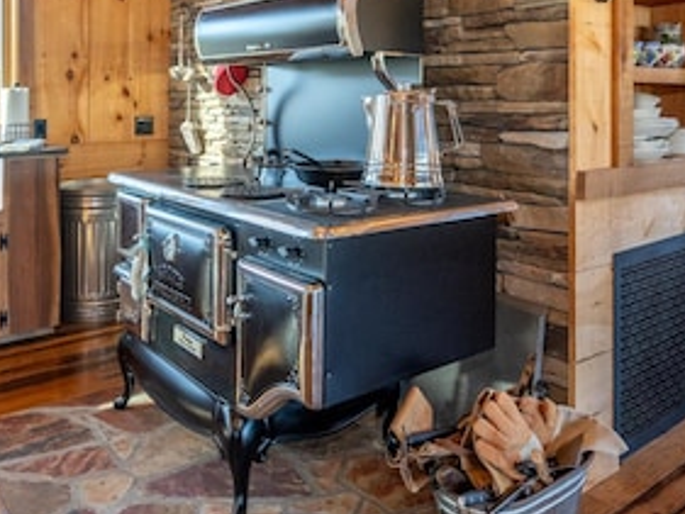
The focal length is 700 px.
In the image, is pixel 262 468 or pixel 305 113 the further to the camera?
pixel 305 113

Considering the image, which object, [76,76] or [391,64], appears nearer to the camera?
[391,64]

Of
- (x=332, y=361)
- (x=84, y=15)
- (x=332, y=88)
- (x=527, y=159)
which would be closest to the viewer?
(x=332, y=361)

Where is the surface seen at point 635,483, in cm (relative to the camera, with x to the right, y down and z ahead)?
(91, 70, 248)

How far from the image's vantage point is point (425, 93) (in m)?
2.16

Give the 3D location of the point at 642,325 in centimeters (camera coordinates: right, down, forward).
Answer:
(102, 22, 263)

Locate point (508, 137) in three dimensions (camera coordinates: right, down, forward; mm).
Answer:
(542, -409, 2394)

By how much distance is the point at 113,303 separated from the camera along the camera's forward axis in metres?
3.86

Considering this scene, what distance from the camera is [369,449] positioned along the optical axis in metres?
2.62

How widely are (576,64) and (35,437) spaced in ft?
7.43

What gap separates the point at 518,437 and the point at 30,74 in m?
3.15

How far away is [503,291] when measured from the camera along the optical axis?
2509 mm

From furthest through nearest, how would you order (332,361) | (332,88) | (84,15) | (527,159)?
(84,15) → (332,88) → (527,159) → (332,361)

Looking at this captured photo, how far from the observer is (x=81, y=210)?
3.66 meters

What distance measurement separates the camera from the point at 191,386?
233cm

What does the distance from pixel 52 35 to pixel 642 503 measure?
3520 millimetres

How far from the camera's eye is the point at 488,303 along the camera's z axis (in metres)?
2.32

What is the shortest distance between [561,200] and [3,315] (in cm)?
269

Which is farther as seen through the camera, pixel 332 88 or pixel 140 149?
pixel 140 149

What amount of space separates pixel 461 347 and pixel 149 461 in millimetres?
1120

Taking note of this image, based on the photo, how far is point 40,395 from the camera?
9.63 ft

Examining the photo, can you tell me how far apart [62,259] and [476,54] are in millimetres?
2458

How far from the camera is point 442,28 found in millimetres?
2546
